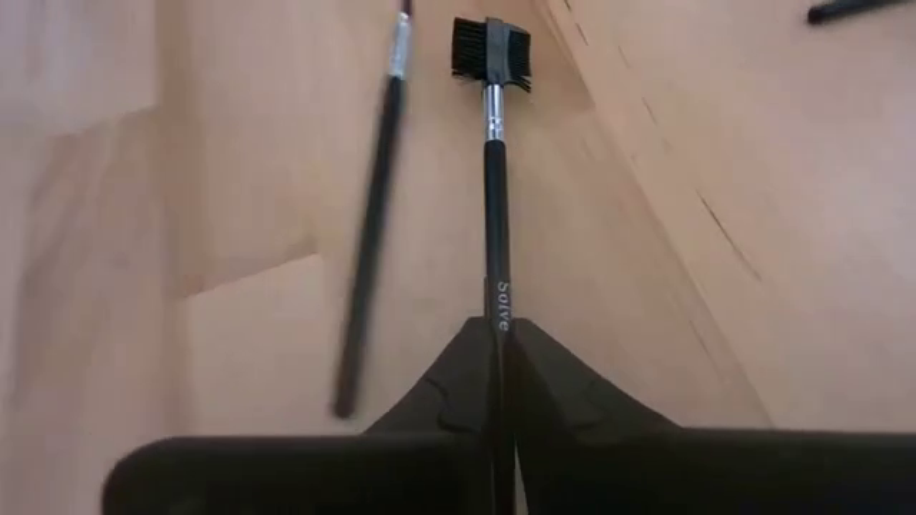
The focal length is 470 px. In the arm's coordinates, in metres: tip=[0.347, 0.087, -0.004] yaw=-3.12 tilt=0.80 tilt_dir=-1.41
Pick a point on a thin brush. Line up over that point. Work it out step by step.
Thin brush: pixel (392, 105)
Spot straight below the gripper: (501, 350)
Offset right in the picture ≈ -0.032 m
Offset up in the picture ≈ 0.082 m
Picture right, in the arm's axes = (cos(yaw), sin(yaw)) = (cos(-3.12), sin(-3.12)) = (-1.000, -0.022)
Picture up, in the arm's axes = (-sin(yaw), cos(yaw)) = (0.022, -1.000)
Move = offset right * picture right + offset up * picture up = -0.032 * (-1.000, -0.022) + 0.082 * (0.022, -1.000) = (0.034, -0.081) m
New position = tip + move = (0.347, 0.087) + (0.034, -0.081) = (0.381, 0.006) m
Distance to move = sqrt(0.034^2 + (-0.081)^2) = 0.088 m
Lined up before moving (within 0.02 m)? 0.088 >= 0.02, so no
